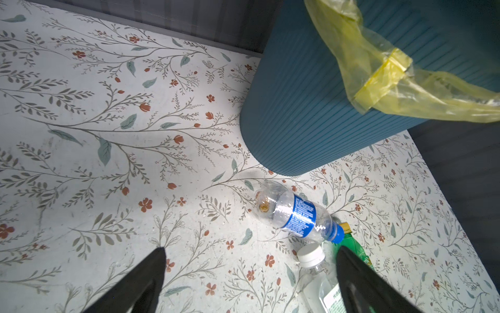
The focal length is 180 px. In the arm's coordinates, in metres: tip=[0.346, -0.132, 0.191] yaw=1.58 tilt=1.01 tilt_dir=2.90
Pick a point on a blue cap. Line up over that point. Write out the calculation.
Blue cap: pixel (336, 238)
Where the gripper would land: (201, 259)
Gap right in the picture ≈ 0.206 m
Gap up in the picture ≈ 0.026 m
Picture right, in the arm's axes = (cos(yaw), sin(yaw)) = (cos(1.58), sin(1.58)) = (-0.009, 1.000)
Picture up, in the arm's axes = (-sin(yaw), cos(yaw)) = (-1.000, -0.009)
Move = gap right * picture right + gap up * picture up = 0.206 * (-0.009, 1.000) + 0.026 * (-1.000, -0.009) = (-0.028, 0.206) m
New position = tip + move = (0.346, -0.132) + (-0.028, 0.206) = (0.318, 0.074) m
Distance to move = sqrt((-0.028)^2 + 0.206^2) = 0.208 m
Lined up before the move (within 0.02 m)? 0.208 >= 0.02, so no
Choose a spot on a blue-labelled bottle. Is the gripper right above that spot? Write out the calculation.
Blue-labelled bottle: pixel (282, 210)
Where the gripper would land: (201, 259)
Gap right in the picture ≈ 0.096 m
Gap up in the picture ≈ 0.056 m
Picture right, in the arm's axes = (cos(yaw), sin(yaw)) = (cos(1.58), sin(1.58)) = (-0.009, 1.000)
Picture up, in the arm's axes = (-sin(yaw), cos(yaw)) = (-1.000, -0.009)
Move = gap right * picture right + gap up * picture up = 0.096 * (-0.009, 1.000) + 0.056 * (-1.000, -0.009) = (-0.057, 0.095) m
New position = tip + move = (0.346, -0.132) + (-0.057, 0.095) = (0.289, -0.037) m
Distance to move = sqrt((-0.057)^2 + 0.095^2) = 0.111 m
Lined up (within 0.02 m)? 0.111 >= 0.02, so no
